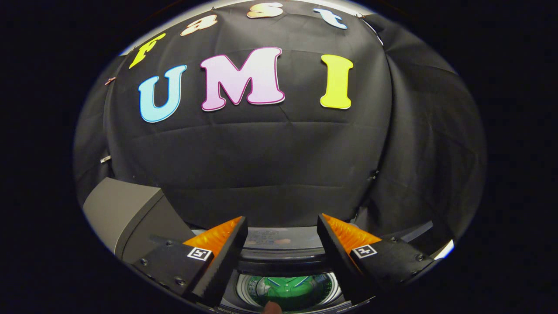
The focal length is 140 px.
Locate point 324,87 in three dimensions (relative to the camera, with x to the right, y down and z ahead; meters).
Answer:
(0.193, -0.347, 0.525)

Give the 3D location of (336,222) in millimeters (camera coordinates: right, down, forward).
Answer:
(57, 74, 121)

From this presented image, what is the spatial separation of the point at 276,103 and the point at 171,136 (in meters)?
0.536

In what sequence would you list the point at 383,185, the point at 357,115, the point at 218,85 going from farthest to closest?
the point at 383,185 → the point at 357,115 → the point at 218,85

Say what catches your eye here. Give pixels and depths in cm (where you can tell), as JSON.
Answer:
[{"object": "black cloth wall", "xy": [270, 165], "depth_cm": 65.4}, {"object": "dark glossy top panel", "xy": [283, 258]}]

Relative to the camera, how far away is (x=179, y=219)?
220 millimetres

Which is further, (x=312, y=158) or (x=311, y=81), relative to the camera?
(x=312, y=158)

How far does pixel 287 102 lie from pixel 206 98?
0.352 m

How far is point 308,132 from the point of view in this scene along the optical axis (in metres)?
0.605

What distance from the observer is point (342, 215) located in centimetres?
83.9

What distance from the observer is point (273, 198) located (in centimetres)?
72.8

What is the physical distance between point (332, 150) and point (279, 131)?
0.266m

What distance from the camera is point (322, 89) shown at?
1.737 feet

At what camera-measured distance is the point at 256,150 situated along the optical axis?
0.622 m

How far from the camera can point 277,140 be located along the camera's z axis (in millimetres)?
612

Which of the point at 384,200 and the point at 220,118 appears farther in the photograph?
the point at 384,200

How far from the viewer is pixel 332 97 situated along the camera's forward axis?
54.3 centimetres

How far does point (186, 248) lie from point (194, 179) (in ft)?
2.333
